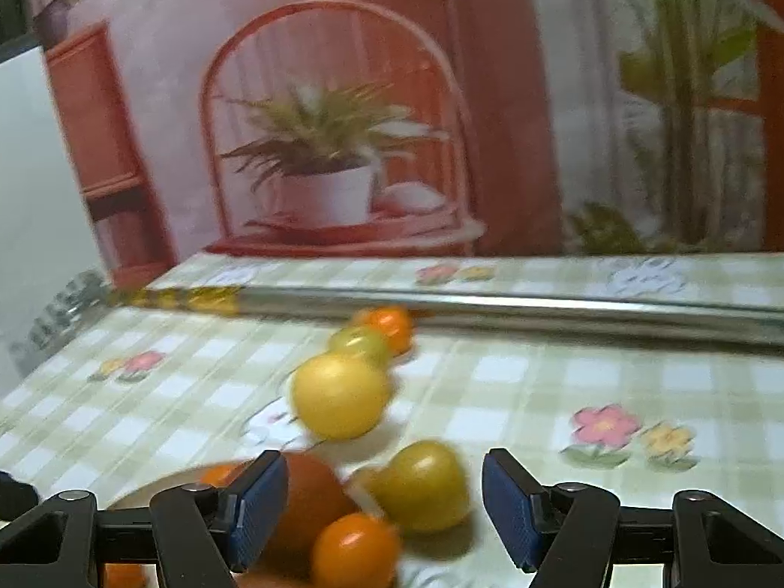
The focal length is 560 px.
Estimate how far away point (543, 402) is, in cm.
35.5
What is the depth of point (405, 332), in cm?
43.0
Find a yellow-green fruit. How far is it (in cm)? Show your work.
Location: (420, 484)
Endpoints: (397, 452), (439, 532)
Span in pixels = √((439 − 397)² + (532 − 452)²) = 90 px
Real span ≈ 4.5 cm
Distance from the camera = focal length × real span ÷ span in pixels = 560 × 4.5 ÷ 90 = 28.0 cm
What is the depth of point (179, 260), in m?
0.975
